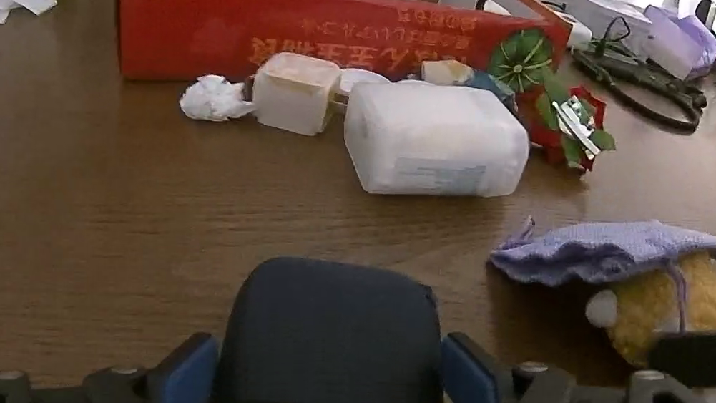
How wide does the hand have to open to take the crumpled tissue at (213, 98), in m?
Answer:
0.027 m.
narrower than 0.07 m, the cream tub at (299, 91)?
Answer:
Yep.
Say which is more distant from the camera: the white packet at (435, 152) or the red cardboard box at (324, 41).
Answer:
The red cardboard box.
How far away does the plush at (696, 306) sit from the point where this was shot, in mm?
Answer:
167 mm.
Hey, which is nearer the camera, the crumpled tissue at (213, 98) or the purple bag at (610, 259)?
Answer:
The purple bag.
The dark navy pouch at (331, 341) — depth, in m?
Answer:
0.140 m.
